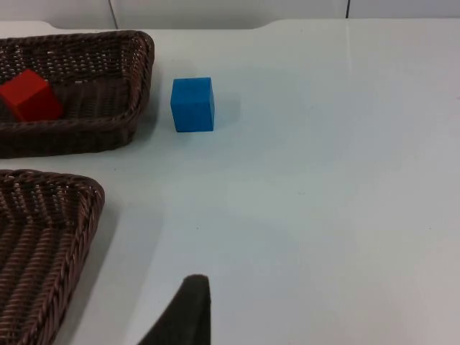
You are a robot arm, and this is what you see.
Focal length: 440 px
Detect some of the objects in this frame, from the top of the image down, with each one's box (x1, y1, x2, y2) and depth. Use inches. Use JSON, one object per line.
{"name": "brown wicker basket", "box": [0, 31, 154, 157], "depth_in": 24.8}
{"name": "red cube", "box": [0, 70, 63, 121], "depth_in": 20.9}
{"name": "blue cube", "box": [170, 78, 214, 132], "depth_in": 21.1}
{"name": "brown wicker basket", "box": [0, 170, 104, 345], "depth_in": 18.4}

